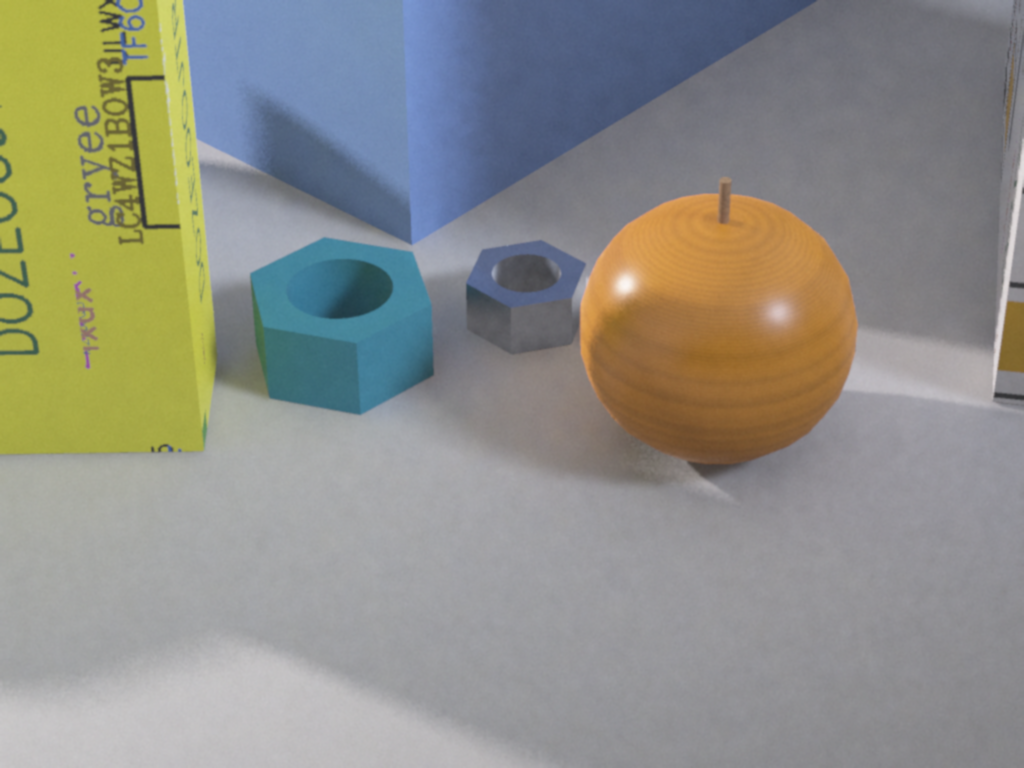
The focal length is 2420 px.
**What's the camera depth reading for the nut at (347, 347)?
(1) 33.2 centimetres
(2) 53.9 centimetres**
2

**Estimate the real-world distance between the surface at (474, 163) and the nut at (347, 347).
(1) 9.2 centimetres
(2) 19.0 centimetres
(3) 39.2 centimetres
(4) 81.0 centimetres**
1

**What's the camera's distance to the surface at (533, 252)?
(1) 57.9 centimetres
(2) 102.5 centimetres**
1

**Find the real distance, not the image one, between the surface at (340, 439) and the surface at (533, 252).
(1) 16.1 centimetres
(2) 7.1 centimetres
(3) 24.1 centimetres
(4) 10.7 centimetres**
2

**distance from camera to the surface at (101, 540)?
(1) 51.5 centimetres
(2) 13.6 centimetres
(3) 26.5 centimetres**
1

